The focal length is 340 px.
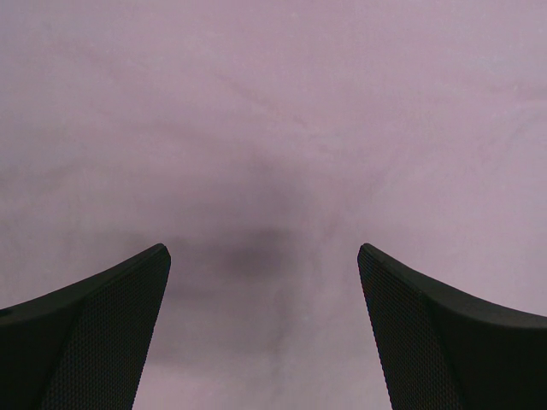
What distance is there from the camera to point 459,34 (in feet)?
0.658

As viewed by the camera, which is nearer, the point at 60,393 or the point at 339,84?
the point at 60,393

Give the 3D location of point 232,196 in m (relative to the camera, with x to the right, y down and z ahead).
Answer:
(-0.024, -0.007, 0.183)

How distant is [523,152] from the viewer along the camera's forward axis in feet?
0.687

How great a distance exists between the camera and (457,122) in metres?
0.202

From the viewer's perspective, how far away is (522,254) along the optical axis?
0.211m

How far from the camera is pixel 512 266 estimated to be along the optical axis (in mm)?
211

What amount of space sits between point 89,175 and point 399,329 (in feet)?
0.528

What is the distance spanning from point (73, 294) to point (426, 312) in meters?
0.092

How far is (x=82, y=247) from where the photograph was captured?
0.566ft

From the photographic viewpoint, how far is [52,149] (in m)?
0.169

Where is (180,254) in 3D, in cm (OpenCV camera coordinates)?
(-5.1, 2.5, 18.0)

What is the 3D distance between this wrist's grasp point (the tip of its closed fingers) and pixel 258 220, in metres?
0.039

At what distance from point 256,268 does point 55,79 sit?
0.143 meters

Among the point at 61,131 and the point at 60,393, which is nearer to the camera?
the point at 60,393

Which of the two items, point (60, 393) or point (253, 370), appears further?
point (253, 370)

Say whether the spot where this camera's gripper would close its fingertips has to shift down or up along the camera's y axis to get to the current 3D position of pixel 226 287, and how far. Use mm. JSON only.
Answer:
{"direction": "down", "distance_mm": 24}

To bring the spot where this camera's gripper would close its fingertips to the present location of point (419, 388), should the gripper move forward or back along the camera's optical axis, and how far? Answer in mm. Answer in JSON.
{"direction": "back", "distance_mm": 62}

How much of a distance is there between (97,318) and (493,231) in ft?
0.721

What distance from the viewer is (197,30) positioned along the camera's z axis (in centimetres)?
17.8

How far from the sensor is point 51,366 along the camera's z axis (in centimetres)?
7.2

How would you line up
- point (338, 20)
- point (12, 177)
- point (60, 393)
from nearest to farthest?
point (60, 393) < point (12, 177) < point (338, 20)

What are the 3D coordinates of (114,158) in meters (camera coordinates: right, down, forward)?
(-0.084, -0.026, 0.173)

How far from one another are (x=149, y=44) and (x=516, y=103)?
0.221 metres

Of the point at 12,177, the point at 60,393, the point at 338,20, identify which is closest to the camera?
the point at 60,393

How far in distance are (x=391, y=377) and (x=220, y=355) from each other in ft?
0.344

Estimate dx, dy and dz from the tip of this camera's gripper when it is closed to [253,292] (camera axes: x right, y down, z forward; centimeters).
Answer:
(-0.6, 2.8, 3.7)
